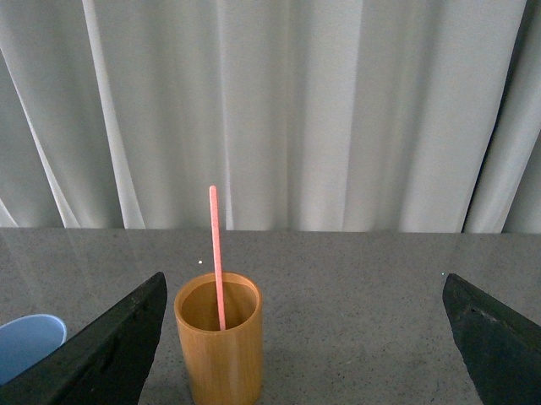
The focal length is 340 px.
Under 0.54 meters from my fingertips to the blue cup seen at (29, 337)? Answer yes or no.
yes
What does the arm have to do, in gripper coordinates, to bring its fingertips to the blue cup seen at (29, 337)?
left: 0.244 meters / down: 0.203 meters / forward: 0.140 meters
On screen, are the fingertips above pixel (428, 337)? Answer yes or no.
yes
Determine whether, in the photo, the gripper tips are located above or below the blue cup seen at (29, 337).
above
